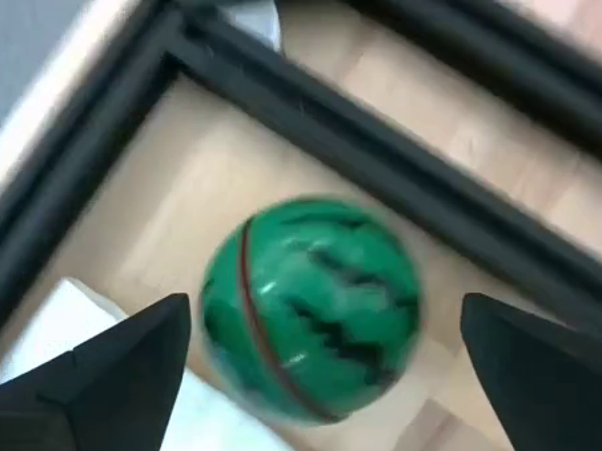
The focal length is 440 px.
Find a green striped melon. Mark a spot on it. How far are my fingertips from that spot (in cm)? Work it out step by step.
Where the fingertips would meet: at (339, 312), depth ≈ 10.9 cm
Green striped melon: at (310, 309), depth ≈ 10.4 cm
Forward = object depth − fingertip depth = 10.4 − 10.9 = -0.5 cm
Right of the fingertips ≈ -0.7 cm
Down from the fingertips ≈ -0.2 cm
Distance = √(forward² + right² + down²) = √((-0.5)² + (-0.7)² + (-0.2)²) = 0.9 cm
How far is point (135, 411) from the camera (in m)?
0.074
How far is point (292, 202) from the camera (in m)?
0.120
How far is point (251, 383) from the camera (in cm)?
11.1
